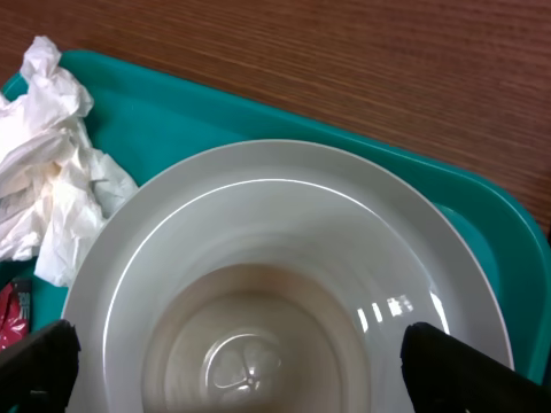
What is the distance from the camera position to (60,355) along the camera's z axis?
3.24 inches

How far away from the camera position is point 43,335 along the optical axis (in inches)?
3.02

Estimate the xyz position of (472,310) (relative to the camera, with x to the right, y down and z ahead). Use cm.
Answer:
(8.0, 4.2, 16.0)

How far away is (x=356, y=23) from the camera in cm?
22.6

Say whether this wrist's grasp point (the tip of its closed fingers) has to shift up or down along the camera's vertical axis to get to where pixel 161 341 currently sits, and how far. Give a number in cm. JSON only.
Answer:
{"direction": "down", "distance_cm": 3.1}

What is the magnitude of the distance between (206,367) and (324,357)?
2.15 inches

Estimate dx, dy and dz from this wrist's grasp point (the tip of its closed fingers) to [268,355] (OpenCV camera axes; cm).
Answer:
(0.6, 3.4, 7.7)

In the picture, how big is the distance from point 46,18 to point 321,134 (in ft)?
0.699

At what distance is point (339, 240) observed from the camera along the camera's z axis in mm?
182

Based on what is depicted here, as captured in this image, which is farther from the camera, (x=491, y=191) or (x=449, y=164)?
(x=449, y=164)

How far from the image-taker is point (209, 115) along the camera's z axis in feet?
0.667

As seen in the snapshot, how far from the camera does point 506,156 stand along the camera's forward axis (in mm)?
198

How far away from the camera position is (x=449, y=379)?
79 millimetres

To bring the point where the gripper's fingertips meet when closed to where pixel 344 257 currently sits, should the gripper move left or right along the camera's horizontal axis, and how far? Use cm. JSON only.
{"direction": "right", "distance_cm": 4.2}

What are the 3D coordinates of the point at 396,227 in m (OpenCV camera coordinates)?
(0.055, 0.010, 0.177)

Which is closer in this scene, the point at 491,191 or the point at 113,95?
the point at 491,191

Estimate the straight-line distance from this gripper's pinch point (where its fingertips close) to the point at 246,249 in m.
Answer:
0.091

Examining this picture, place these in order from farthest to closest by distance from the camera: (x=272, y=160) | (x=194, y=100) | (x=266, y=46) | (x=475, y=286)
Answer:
(x=266, y=46) → (x=194, y=100) → (x=272, y=160) → (x=475, y=286)

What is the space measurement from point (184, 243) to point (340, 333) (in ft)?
0.280

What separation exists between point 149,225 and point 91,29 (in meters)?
0.153

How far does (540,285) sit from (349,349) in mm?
83

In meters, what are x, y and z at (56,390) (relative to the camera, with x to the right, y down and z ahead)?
(-0.050, 0.043, 0.081)

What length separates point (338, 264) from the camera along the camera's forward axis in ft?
0.590

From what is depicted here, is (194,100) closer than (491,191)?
No

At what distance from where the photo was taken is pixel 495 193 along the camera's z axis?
0.173 meters

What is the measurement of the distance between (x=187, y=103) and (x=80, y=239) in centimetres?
9.2

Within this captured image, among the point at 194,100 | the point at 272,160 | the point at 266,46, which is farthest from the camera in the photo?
the point at 266,46
